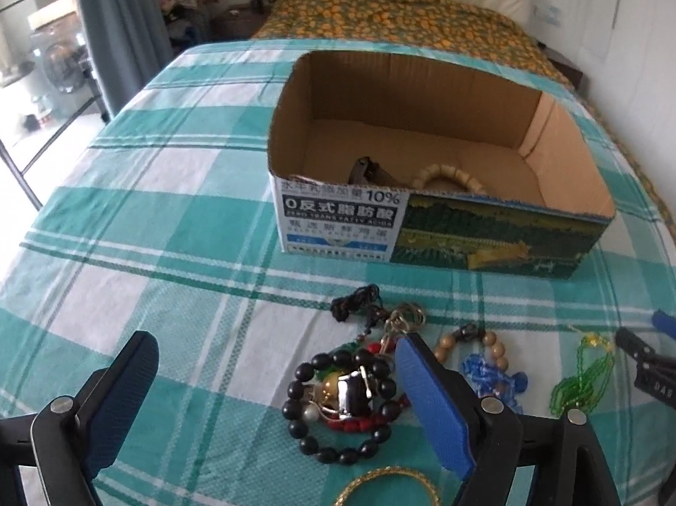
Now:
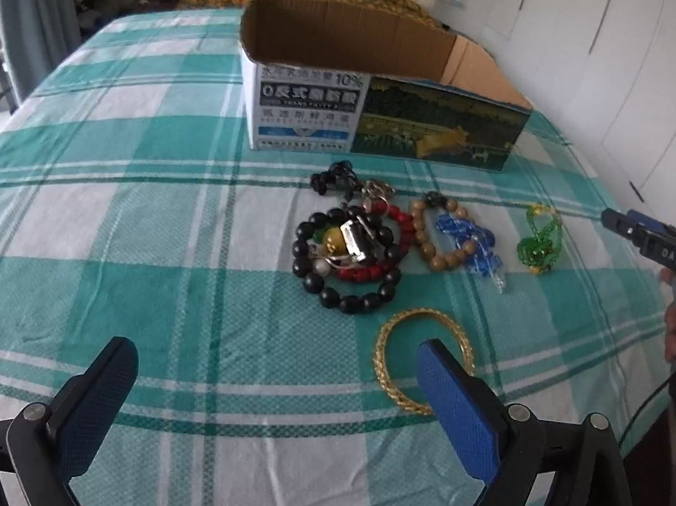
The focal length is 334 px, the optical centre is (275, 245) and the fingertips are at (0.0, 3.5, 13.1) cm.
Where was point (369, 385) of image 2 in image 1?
out of view
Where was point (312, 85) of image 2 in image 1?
[340, 201]
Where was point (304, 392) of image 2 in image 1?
out of view
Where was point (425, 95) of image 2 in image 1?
[479, 211]
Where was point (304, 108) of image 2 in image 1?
[334, 221]
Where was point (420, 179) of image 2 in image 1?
[464, 298]
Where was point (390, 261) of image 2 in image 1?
[383, 418]
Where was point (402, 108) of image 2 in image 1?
[450, 223]
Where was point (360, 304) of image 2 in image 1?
[335, 458]
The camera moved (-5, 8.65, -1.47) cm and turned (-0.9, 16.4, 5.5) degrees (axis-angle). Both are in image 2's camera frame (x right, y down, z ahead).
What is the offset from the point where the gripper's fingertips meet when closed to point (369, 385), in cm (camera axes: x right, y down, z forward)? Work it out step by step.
Match in image 1: out of view, so can't triangulate
Depth ≈ 16.5 cm
Right of the camera ≈ 5.1 cm
Down from the camera ≈ 7.6 cm
From the fingertips = (right, down, depth) - fingertips = (5.1, 7.6, 16.5) - (0.0, 3.5, 13.1) = (5.1, 4.1, 3.4) cm
Between the fingers? no
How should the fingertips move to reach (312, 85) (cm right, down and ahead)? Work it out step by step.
Match in image 1: (340, 201)
Lens distortion: too large to triangulate
Depth ≈ 22.8 cm
Right of the camera ≈ 2.8 cm
Down from the camera ≈ -12.0 cm
From the fingertips = (right, down, depth) - fingertips = (2.8, -12.0, 22.8) - (0.0, 3.5, 13.1) = (2.8, -15.5, 9.7) cm
Between the fingers? no
